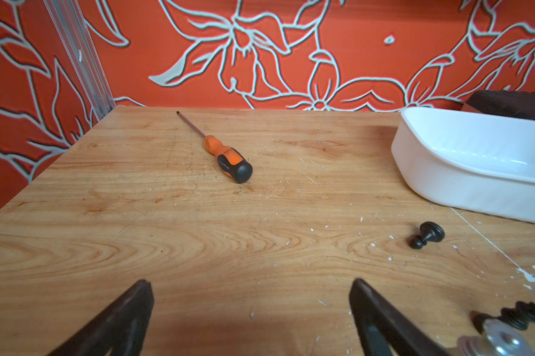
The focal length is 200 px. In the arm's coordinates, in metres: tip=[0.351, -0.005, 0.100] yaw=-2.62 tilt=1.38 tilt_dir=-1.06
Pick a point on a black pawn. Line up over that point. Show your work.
Black pawn: at (431, 232)
Where the gripper would land: (247, 348)
Gap right in the image ≈ 0.190 m
Gap up in the image ≈ 0.087 m
Image right, in the arm's axes = (cos(yaw), sin(yaw)) = (cos(-2.62), sin(-2.62)) = (-0.867, -0.498)
Image up, in the arm's axes = (-sin(yaw), cos(yaw)) = (0.498, -0.867)
Move = gap right · image right + gap up · image up = 0.190 · (-0.867, -0.498) + 0.087 · (0.498, -0.867) = (-0.121, -0.170) m
New position = tip + move = (0.351, -0.005) + (-0.121, -0.170) = (0.230, -0.175) m
Distance to move = √((-0.121)² + (-0.170)²) = 0.209 m
Lined up before moving (within 0.02 m)? 0.209 ≥ 0.02, so no
